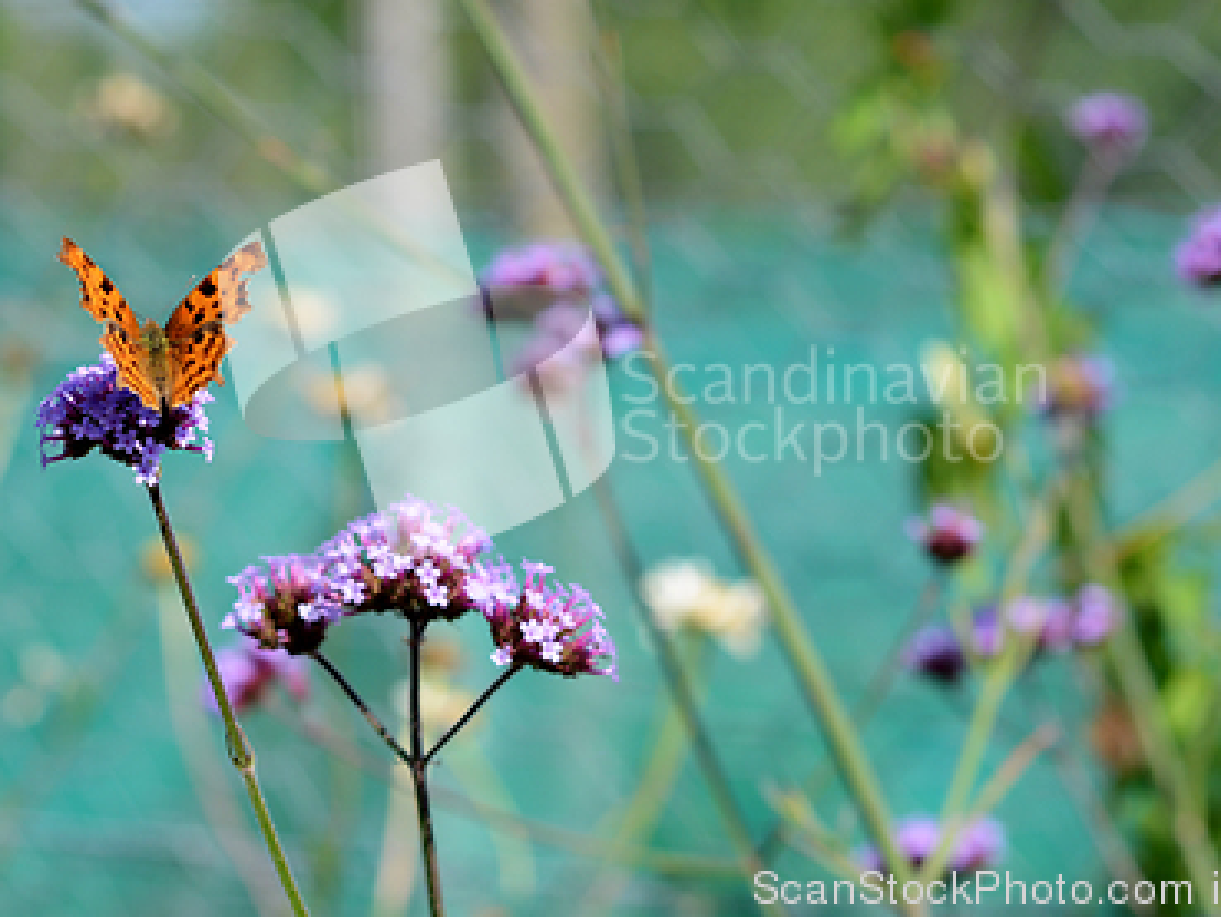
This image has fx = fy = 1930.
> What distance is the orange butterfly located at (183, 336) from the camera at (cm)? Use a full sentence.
Seen from the camera, the orange butterfly located at (183, 336) lies at a depth of 32.1 centimetres.
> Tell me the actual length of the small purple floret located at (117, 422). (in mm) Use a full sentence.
At its longest, the small purple floret located at (117, 422) measures roughly 30 millimetres.
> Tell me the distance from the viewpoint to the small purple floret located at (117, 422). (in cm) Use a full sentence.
Seen from the camera, the small purple floret located at (117, 422) lies at a depth of 31.9 centimetres.
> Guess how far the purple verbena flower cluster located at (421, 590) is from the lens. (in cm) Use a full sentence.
Along the camera's viewing axis, the purple verbena flower cluster located at (421, 590) is 33.0 centimetres out.
